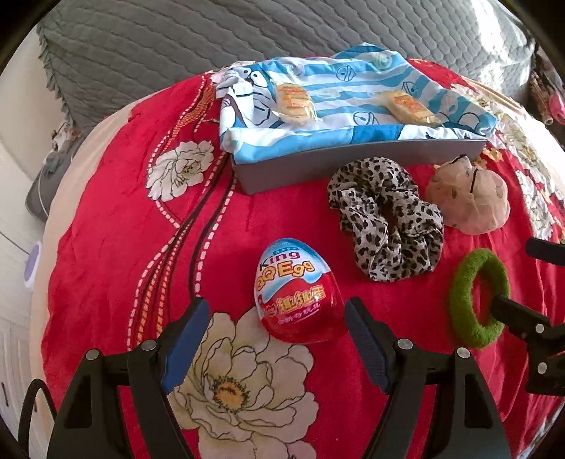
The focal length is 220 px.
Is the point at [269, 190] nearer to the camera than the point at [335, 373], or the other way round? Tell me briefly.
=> The point at [335, 373].
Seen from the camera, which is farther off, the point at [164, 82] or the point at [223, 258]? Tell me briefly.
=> Probably the point at [164, 82].
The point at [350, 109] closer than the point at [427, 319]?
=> Nope
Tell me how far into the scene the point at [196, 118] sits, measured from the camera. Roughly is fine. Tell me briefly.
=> Roughly 27cm.
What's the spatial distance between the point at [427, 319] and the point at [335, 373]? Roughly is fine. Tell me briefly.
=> The distance is about 8cm.
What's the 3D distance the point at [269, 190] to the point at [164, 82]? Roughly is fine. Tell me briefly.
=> About 51cm, straight-line.
